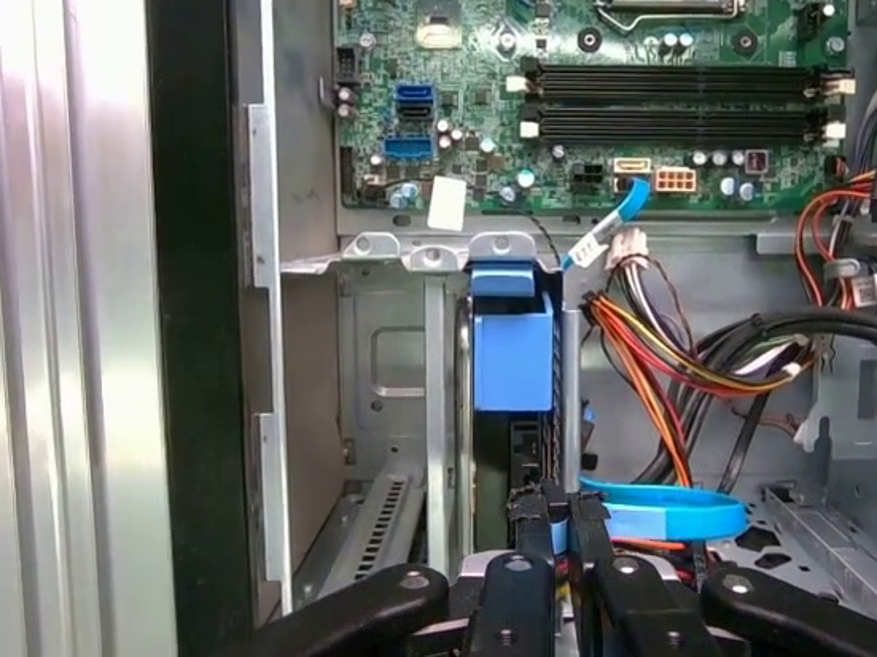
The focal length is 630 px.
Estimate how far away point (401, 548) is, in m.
0.242
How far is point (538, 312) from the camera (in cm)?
17.1
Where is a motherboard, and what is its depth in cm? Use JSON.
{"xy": [546, 48], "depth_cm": 29.9}
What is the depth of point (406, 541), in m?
0.247
